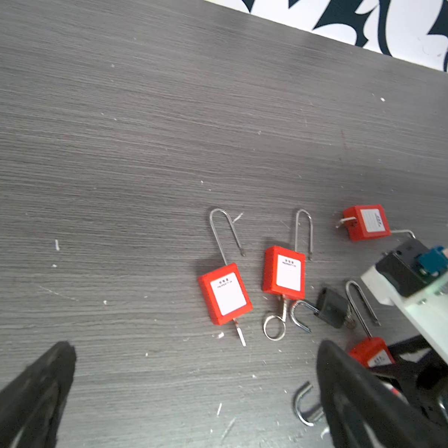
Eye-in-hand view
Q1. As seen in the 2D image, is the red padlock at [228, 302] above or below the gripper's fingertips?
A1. The red padlock at [228, 302] appears above the gripper's fingertips in the 2D image.

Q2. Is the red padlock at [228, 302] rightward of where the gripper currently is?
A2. Yes.

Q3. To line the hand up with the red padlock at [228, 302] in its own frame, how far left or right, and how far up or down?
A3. To line the gripper up with the red padlock at [228, 302] in its own frame, it should move 0.037 meters right and 0.090 meters down.

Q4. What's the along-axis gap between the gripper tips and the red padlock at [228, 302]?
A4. Only counting the approach direction, the red padlock at [228, 302] is forward of the fingertip plane by 0.117 meters.

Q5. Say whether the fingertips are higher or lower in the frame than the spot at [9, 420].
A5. In the frame, the fingertips appear higher than the spot at [9, 420].

